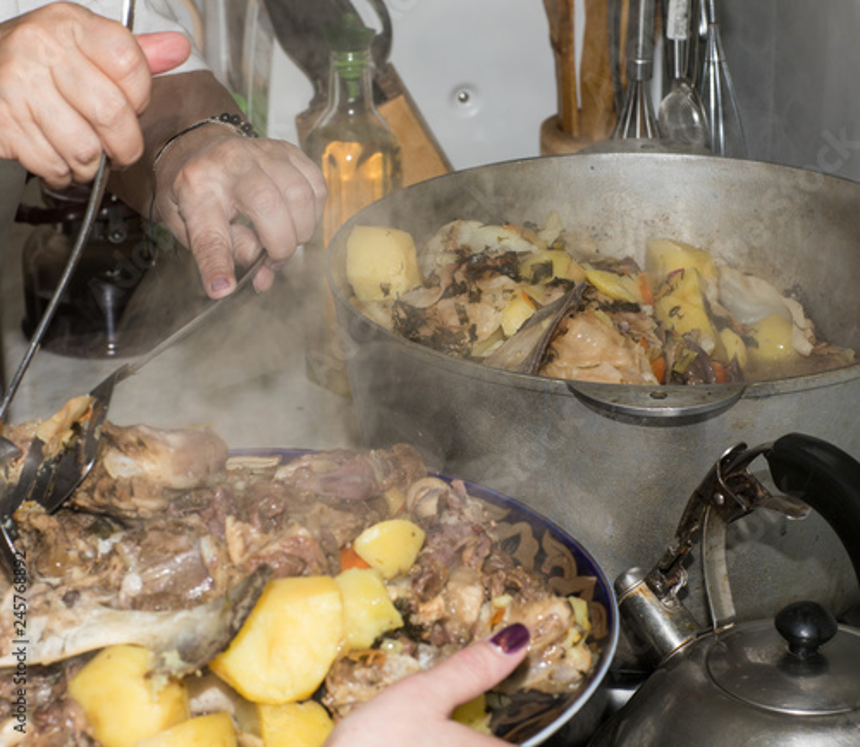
Could you check if the silver bracelet is closer to the camera than 200 centimetres? Answer yes or no.
Yes
How far is the boiled potato chunk located at (x=286, y=641) from me, looking through this camera?
69.7 centimetres
How far is the glass bottle with oil from where the picture was taken?
121.9 centimetres
